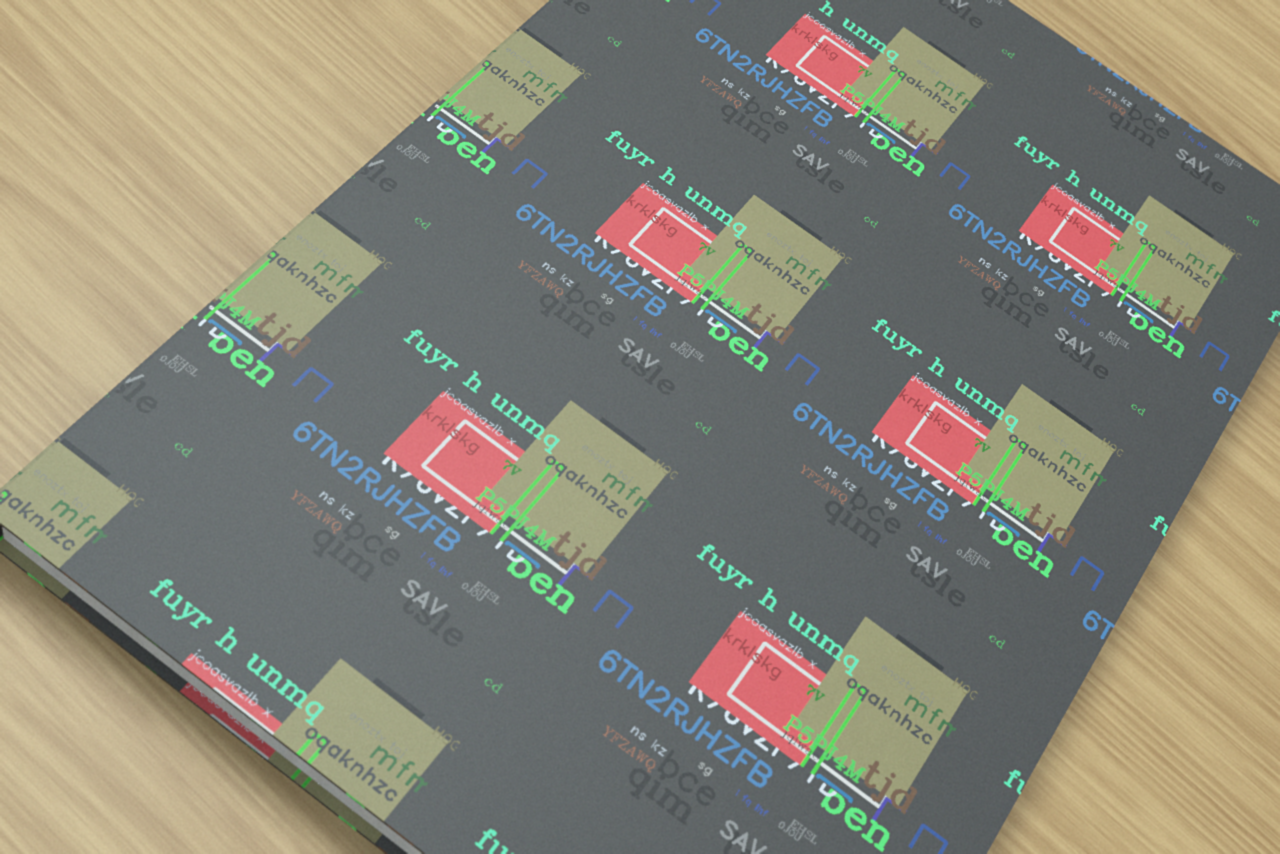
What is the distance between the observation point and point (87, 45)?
1.103 ft

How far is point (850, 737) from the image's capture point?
28.9cm

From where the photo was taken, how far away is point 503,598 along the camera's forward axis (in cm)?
28.6

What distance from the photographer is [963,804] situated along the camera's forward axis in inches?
11.33

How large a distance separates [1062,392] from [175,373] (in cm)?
16.8

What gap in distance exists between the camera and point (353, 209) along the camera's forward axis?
31.7cm

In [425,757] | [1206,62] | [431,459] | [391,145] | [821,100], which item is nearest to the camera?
[425,757]

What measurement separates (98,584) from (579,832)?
85mm

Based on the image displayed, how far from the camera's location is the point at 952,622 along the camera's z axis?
0.305 m

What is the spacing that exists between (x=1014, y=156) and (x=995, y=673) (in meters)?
0.121

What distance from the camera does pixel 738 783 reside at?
0.917ft

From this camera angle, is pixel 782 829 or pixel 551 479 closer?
pixel 782 829

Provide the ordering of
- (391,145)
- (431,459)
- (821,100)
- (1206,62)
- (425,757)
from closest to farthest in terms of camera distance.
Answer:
(425,757)
(431,459)
(391,145)
(821,100)
(1206,62)

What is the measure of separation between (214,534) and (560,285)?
0.081 metres

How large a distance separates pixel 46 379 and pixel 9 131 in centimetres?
5.5

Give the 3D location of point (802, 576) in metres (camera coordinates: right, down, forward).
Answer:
(0.028, 0.026, 0.302)

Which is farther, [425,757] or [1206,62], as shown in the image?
[1206,62]

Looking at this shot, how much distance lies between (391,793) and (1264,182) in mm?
239

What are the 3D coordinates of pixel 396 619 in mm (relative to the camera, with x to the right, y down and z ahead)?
(-39, 31, 279)

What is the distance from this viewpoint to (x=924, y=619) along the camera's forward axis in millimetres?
304

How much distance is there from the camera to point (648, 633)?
289 millimetres

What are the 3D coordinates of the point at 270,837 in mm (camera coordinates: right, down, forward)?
(-58, 64, 269)
